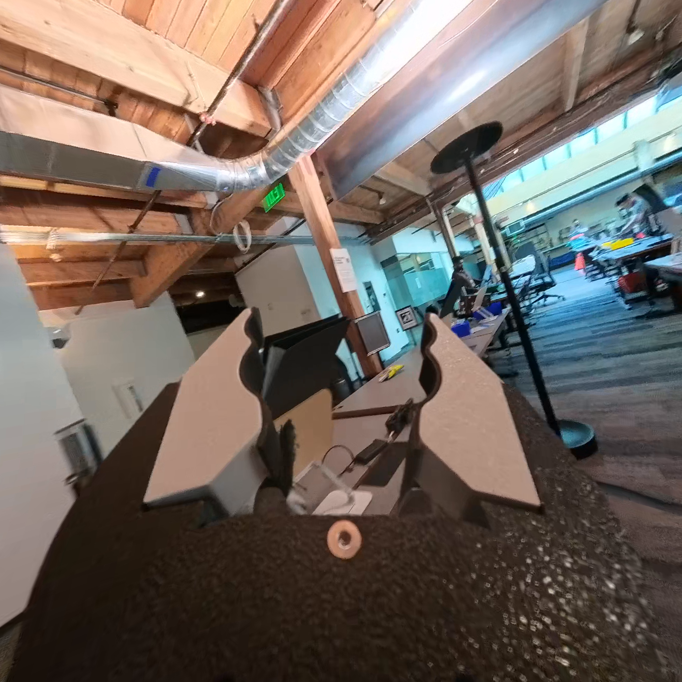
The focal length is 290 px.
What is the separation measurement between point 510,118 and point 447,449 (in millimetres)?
6817

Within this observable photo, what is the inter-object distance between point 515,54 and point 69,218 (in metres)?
4.113

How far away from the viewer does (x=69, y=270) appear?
4.184m

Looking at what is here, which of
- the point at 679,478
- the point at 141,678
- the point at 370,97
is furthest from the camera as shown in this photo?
the point at 370,97

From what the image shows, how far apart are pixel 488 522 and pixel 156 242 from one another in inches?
164.64

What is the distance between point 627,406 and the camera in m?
1.959

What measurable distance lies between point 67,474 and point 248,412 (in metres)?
3.538

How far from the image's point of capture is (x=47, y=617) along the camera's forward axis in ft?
0.144

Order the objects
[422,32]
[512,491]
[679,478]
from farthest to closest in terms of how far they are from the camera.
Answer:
1. [422,32]
2. [679,478]
3. [512,491]

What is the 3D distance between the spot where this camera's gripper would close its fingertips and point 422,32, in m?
2.415

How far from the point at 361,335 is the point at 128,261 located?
15.351 feet

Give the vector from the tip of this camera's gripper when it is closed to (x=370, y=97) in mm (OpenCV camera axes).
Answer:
(251, -2048, 2269)

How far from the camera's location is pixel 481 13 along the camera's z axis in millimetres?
1916

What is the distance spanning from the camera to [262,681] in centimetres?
3.6

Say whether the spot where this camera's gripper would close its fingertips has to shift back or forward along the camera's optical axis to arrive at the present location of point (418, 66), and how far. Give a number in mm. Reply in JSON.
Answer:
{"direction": "forward", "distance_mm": 2035}

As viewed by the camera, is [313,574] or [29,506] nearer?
[313,574]

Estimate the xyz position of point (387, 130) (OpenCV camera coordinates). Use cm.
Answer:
(39.9, -179.4, 244.3)

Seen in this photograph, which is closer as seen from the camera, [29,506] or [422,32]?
[422,32]

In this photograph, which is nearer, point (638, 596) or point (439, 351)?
point (638, 596)

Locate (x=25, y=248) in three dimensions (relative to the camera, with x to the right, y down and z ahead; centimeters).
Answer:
(-390.0, -114.3, 353.6)

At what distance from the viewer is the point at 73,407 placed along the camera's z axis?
258.3cm

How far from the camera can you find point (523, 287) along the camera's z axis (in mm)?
4648

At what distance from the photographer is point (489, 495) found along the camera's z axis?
6.0 centimetres

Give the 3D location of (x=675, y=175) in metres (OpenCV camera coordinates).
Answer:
(5.677, -2.816, 4.862)

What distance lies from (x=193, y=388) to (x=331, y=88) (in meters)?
2.600

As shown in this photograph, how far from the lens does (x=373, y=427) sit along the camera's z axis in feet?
4.310

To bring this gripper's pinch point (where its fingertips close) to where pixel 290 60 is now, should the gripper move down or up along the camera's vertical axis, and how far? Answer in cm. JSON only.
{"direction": "up", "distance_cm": 239.4}
